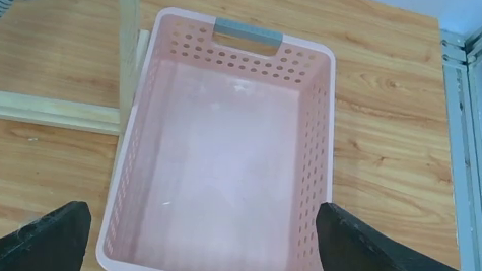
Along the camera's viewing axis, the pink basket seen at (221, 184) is 50.4 cm out.
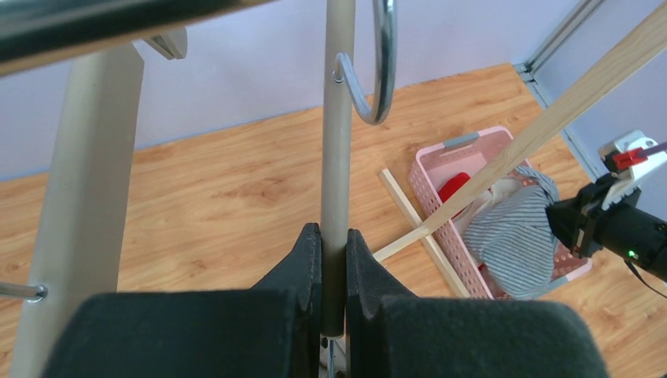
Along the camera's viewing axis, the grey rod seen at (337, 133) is 11.6 cm out.
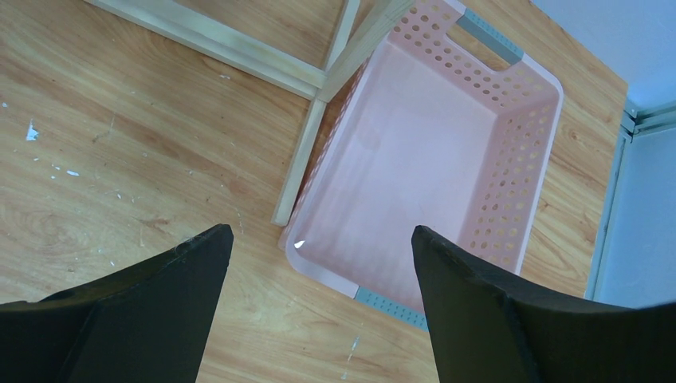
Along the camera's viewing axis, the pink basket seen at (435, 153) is 39.9 cm out.
